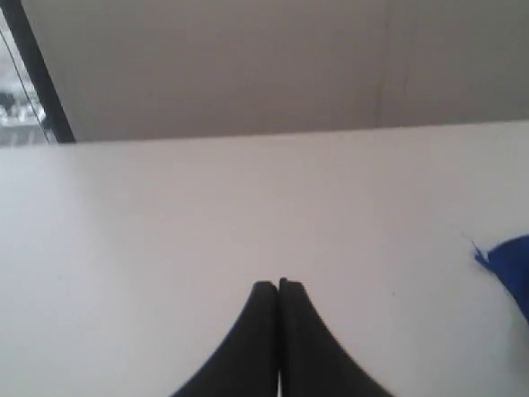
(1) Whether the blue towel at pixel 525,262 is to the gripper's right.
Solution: Yep
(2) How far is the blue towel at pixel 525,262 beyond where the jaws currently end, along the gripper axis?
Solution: ~0.312m
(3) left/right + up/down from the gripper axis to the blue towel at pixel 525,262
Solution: 0.264m right; 0.158m down
